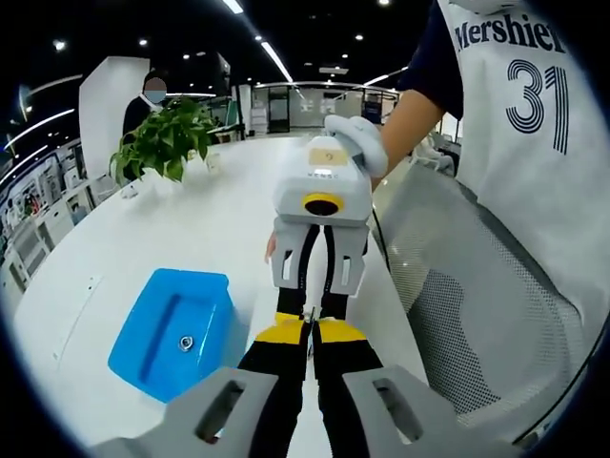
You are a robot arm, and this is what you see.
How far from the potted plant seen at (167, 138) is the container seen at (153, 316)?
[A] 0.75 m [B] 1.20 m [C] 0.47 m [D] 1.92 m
C

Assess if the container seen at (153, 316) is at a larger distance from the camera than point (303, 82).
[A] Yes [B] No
B

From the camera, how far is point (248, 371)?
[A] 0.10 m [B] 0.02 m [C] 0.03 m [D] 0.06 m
D

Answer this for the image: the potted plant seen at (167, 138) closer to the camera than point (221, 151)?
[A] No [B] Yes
B

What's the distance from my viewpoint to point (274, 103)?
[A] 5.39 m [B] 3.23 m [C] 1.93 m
A

